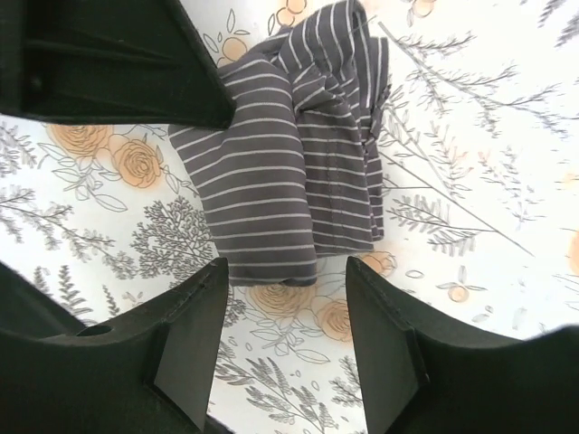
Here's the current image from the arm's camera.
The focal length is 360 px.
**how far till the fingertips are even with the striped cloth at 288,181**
about 2.6 cm

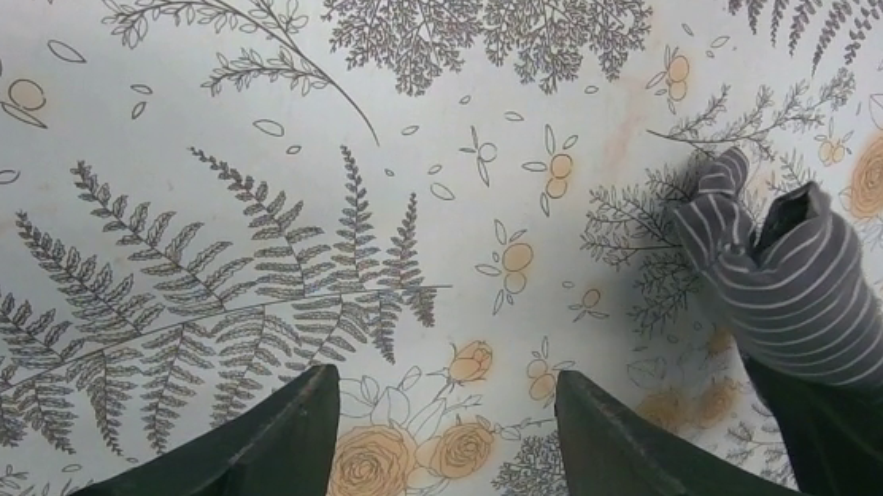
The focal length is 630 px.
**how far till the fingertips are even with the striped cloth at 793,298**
about 5.5 cm

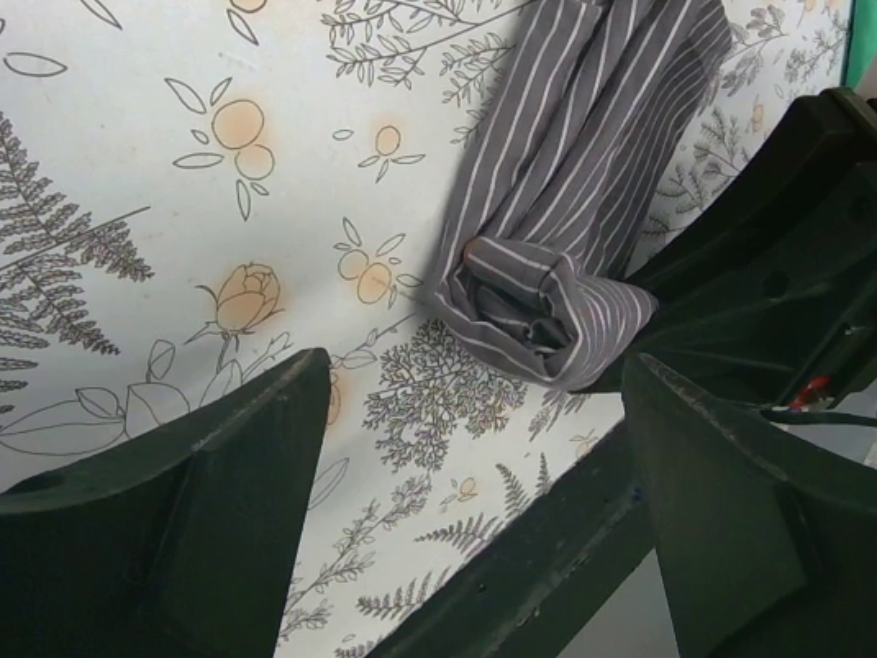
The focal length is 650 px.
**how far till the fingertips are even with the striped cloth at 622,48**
about 11.2 cm

